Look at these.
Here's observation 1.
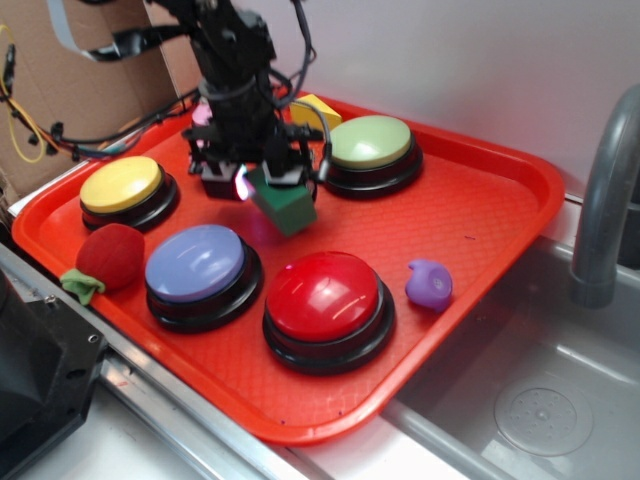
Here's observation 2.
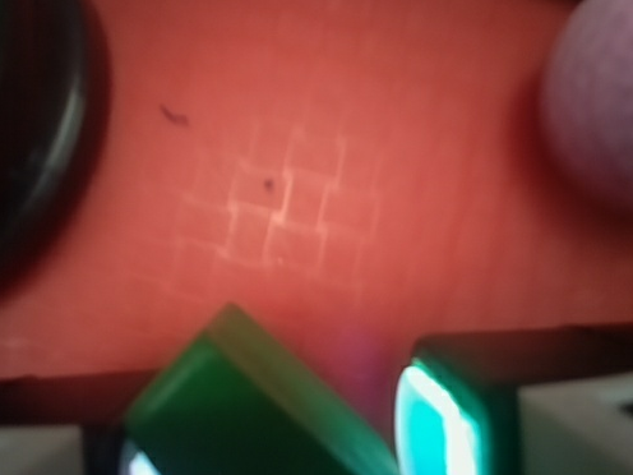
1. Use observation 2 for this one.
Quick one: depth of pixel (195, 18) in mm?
80mm
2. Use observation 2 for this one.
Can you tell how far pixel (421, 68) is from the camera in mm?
83mm
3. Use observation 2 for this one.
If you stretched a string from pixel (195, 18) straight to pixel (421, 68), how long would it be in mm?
45mm
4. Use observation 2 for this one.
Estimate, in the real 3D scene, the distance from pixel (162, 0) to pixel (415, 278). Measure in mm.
73mm
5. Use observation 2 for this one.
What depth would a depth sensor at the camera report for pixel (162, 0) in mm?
80mm
